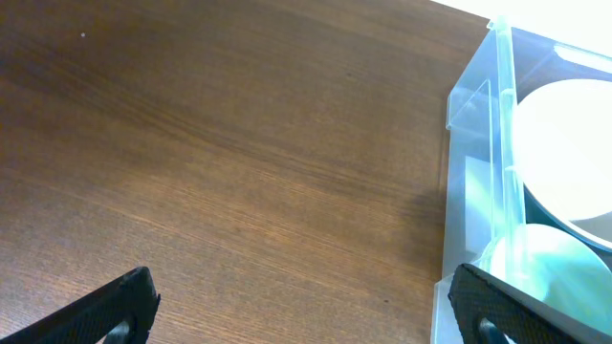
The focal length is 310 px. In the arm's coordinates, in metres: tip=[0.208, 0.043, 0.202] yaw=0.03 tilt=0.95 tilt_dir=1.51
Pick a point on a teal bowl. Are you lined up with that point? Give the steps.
Teal bowl: pixel (554, 263)
Where the gripper would land if it went straight down: (274, 318)
Error right in the picture ≈ 0.268 m
Error up in the picture ≈ 0.049 m
Picture right, in the arm's axes = (cos(yaw), sin(yaw)) = (cos(0.03), sin(0.03)) = (1.000, 0.030)
Picture up, in the arm's axes = (-sin(yaw), cos(yaw)) = (-0.030, 1.000)
Move = error right × picture right + error up × picture up = 0.268 × (1.000, 0.030) + 0.049 × (-0.030, 1.000) = (0.267, 0.057) m
Goal = tip + move = (0.208, 0.043) + (0.267, 0.057) = (0.475, 0.100) m
Length of the move = √(0.267² + 0.057²) = 0.273 m
Lined up (within 0.02 m)? 0.273 ≥ 0.02, so no
